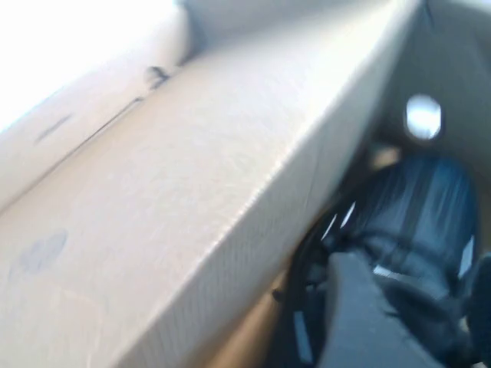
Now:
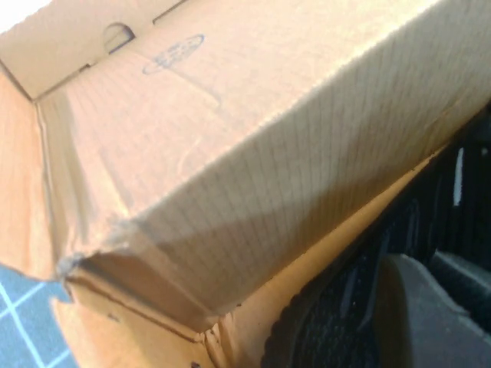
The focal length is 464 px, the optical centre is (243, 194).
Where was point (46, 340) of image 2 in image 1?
out of view
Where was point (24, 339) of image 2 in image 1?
out of view
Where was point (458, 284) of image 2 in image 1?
on the gripper
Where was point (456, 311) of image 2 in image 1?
on the gripper
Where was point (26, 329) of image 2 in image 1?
out of view
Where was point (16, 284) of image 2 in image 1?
out of view
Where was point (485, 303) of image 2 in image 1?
on the gripper
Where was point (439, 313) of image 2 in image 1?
on the gripper
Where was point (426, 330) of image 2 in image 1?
on the gripper
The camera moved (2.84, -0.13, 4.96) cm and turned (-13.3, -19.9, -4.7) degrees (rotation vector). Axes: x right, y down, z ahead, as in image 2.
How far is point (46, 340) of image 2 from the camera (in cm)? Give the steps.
Same point in image 1: out of view, so can't triangulate
Depth by eye ≈ 24.2 cm
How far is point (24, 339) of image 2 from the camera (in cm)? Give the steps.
Same point in image 1: out of view, so can't triangulate
Depth by eye ≈ 24.4 cm
